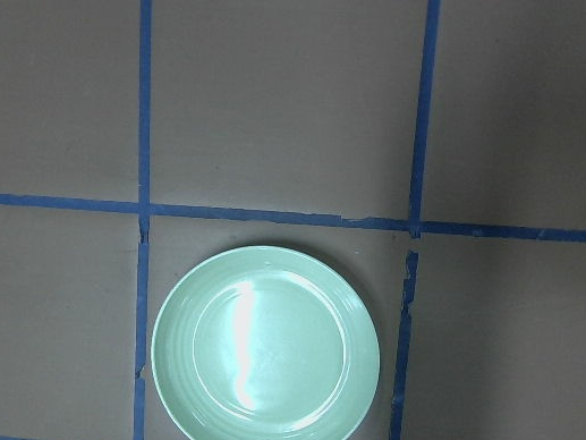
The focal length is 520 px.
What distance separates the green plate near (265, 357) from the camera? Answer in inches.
I'd estimate 19.1 inches.
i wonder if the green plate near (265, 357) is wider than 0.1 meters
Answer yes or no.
yes
